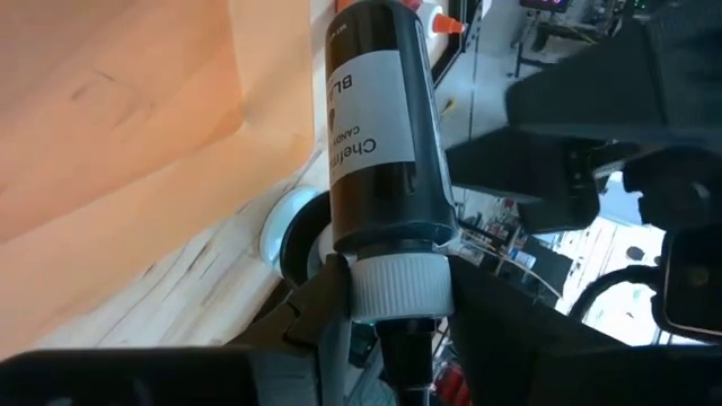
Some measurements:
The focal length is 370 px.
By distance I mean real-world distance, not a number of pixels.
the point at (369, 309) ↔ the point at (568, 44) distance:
514.3 cm.
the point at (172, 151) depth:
26.5 cm.
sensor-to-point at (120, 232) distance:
22.1 cm.
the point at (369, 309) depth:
8.9 cm.
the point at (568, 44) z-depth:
422.2 cm.
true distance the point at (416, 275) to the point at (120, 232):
20.7 cm.
